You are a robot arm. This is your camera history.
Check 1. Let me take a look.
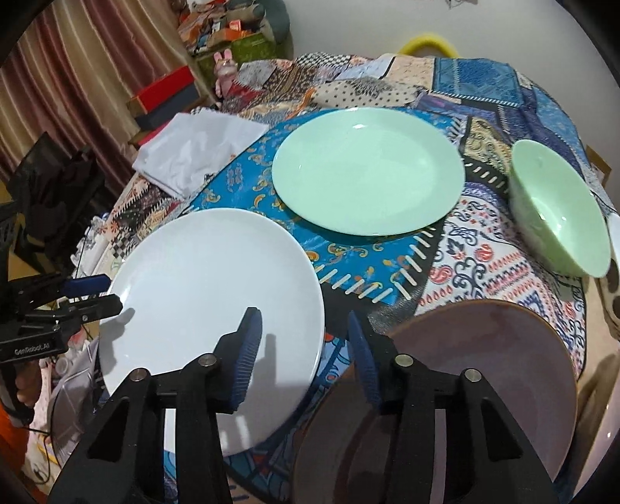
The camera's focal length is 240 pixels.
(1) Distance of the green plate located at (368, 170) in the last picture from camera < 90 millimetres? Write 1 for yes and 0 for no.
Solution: 0
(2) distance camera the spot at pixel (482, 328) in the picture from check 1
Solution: That's 101 millimetres.
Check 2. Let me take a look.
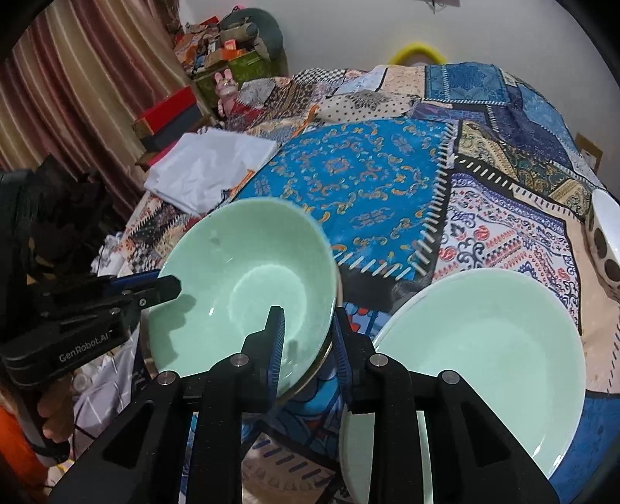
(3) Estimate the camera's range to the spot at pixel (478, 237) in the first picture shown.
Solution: Roughly 140 millimetres from the viewpoint.
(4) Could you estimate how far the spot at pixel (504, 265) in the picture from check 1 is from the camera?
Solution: Estimated at 123 millimetres.
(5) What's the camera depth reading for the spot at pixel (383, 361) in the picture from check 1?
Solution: Roughly 77 millimetres from the viewpoint.
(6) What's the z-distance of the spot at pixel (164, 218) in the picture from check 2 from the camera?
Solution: The spot at pixel (164, 218) in the picture from check 2 sits about 591 millimetres away.
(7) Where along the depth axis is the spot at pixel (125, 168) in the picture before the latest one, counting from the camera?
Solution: I'd say 1150 millimetres.
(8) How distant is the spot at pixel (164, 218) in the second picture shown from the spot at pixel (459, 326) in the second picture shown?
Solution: Estimated: 693 millimetres.
